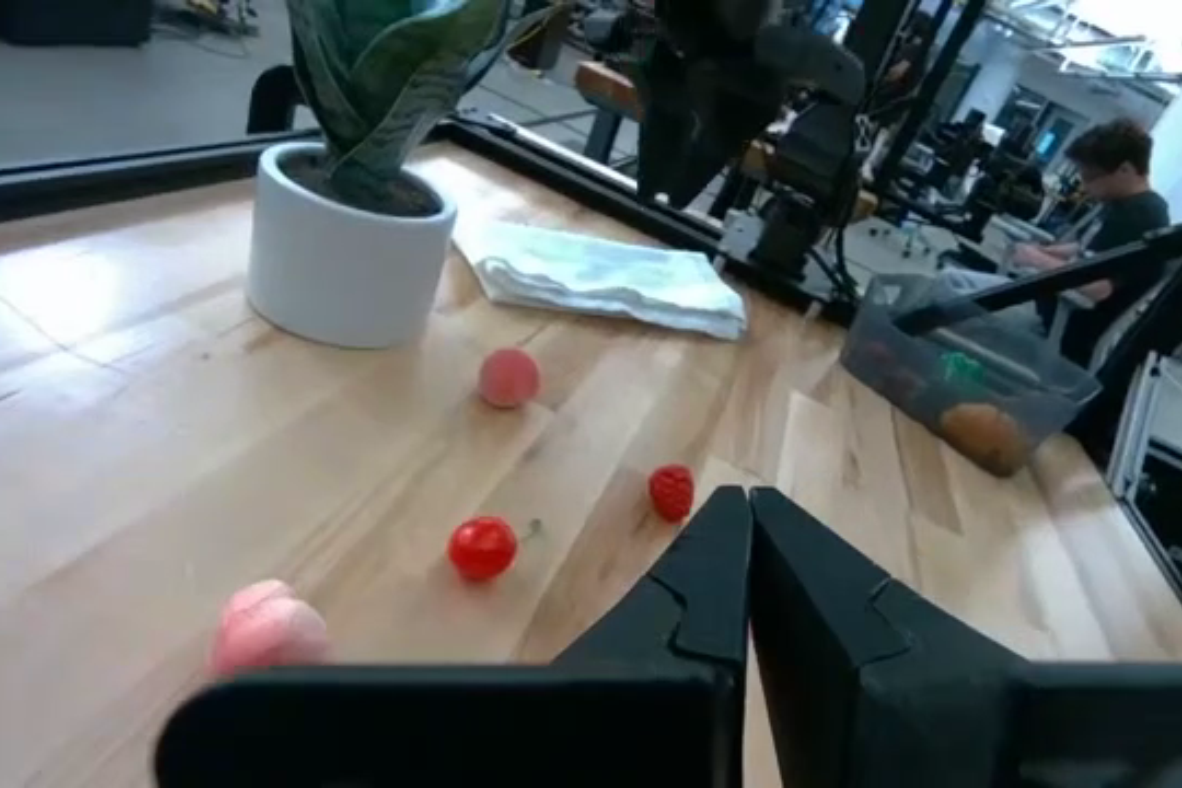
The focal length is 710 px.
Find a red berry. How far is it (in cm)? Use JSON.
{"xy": [482, 546], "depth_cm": 26.9}
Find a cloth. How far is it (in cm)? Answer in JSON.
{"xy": [550, 270], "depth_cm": 52.0}
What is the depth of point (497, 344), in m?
0.433
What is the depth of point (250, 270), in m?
0.361
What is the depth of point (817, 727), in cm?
7.0
